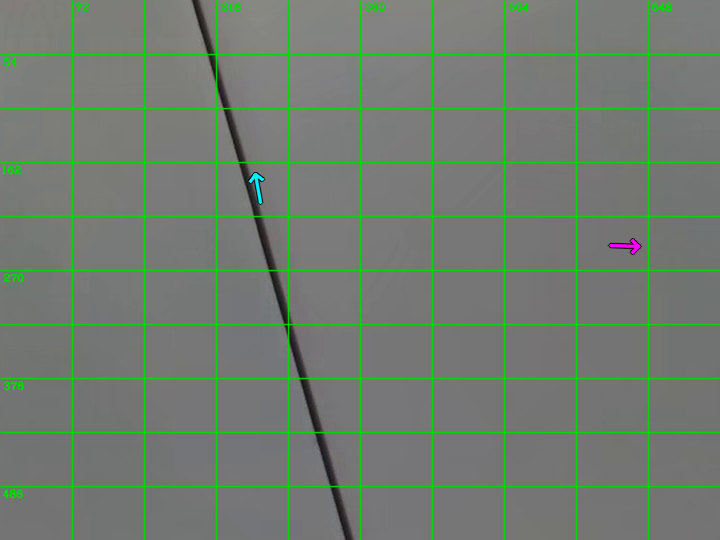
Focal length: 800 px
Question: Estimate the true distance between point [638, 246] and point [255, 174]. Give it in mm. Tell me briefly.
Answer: The distance from point [638, 246] to point [255, 174] is 168 millimetres.

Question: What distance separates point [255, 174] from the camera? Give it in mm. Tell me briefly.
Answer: The depth of point [255, 174] is 351 millimetres.

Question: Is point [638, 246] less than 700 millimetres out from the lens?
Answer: yes

